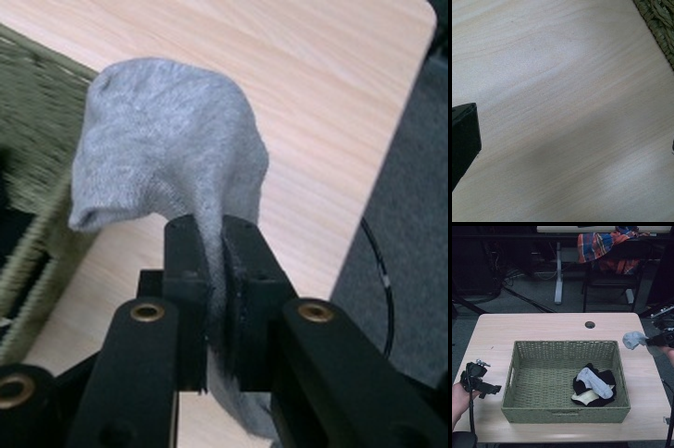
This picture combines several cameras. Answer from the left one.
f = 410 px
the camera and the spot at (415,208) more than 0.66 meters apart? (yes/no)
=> Yes.
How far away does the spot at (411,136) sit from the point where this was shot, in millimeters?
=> 1156
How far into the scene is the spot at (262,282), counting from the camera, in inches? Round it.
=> 3
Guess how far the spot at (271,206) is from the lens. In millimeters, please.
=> 333
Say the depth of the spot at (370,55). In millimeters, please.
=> 384
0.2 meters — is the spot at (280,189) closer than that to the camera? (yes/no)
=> No.
